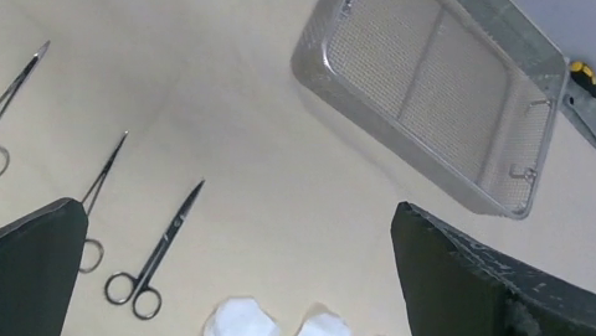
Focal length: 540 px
- Tell me if the spot at pixel (474, 213) is farther away than the spot at pixel (268, 101). Yes or no?
= Yes.
- How much larger is the depth of the spot at pixel (522, 110) than that of the spot at pixel (534, 330)? Report lengths in cm. Number only.
= 68.3
- Find the distance between the spot at pixel (225, 81) and the camera. Report lengths in cm. Number only.
= 52.4
